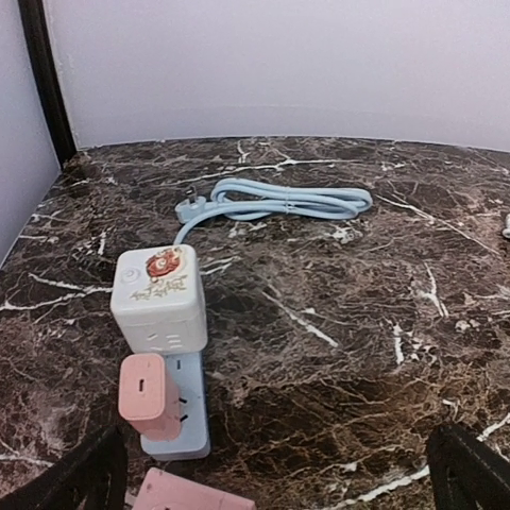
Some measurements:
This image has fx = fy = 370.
Which side of centre, left or right, is the only one the white cube adapter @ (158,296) is present in?
Answer:
Left.
In a sideways sweep starting at the far left edge of the camera view, does the gripper line up with the pink block @ (149,404) after or before its current spot?
Answer:
Before.
If the white cube adapter were removed, would the number of items to the left of the gripper, from the camera's view, go down?
Answer:
Yes.
